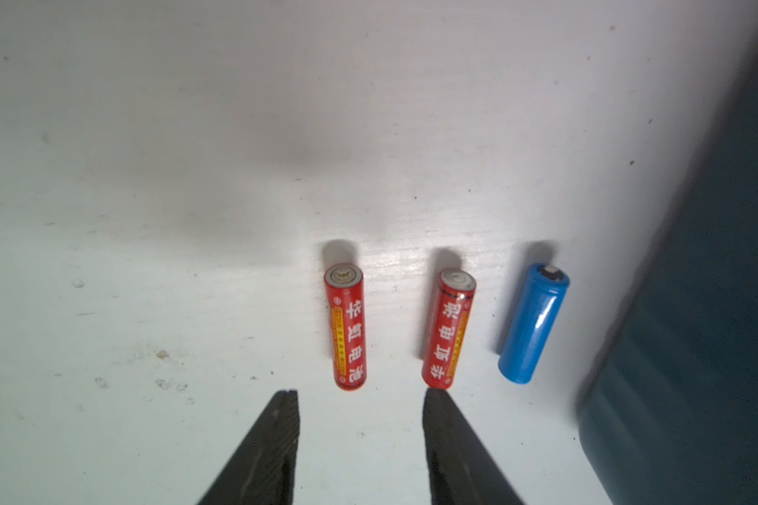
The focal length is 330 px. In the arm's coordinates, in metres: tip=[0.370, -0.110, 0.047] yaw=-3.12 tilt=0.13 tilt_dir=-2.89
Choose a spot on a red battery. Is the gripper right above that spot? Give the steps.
Red battery: at (344, 277)
Where the gripper would land: (357, 338)
Offset right in the picture ≈ -0.004 m
Offset up in the picture ≈ 0.022 m
Picture right, in the arm's axes = (cos(yaw), sin(yaw)) = (cos(-3.12), sin(-3.12)) = (-1.000, -0.022)
Picture up, in the arm's axes = (-sin(yaw), cos(yaw)) = (0.022, -1.000)
Move = offset right × picture right + offset up × picture up = -0.004 × (-1.000, -0.022) + 0.022 × (0.022, -1.000) = (0.004, -0.022) m
Goal = tip + move = (0.370, -0.110) + (0.004, -0.022) = (0.374, -0.132) m
Distance to move = √(0.004² + (-0.022)²) = 0.022 m
Lined up (within 0.02 m)? 0.022 ≥ 0.02, so no
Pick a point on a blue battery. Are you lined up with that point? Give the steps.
Blue battery: at (546, 283)
Where the gripper would land: (357, 338)
Offset right in the picture ≈ 0.068 m
Offset up in the picture ≈ 0.016 m
Picture right, in the arm's axes = (cos(yaw), sin(yaw)) = (cos(-3.12), sin(-3.12)) = (-1.000, -0.022)
Picture up, in the arm's axes = (-sin(yaw), cos(yaw)) = (0.022, -1.000)
Move = offset right × picture right + offset up × picture up = 0.068 × (-1.000, -0.022) + 0.016 × (0.022, -1.000) = (-0.068, -0.017) m
Goal = tip + move = (0.370, -0.110) + (-0.068, -0.017) = (0.302, -0.127) m
Distance to move = √((-0.068)² + (-0.017)²) = 0.070 m
Lined up (within 0.02 m)? 0.070 ≥ 0.02, so no
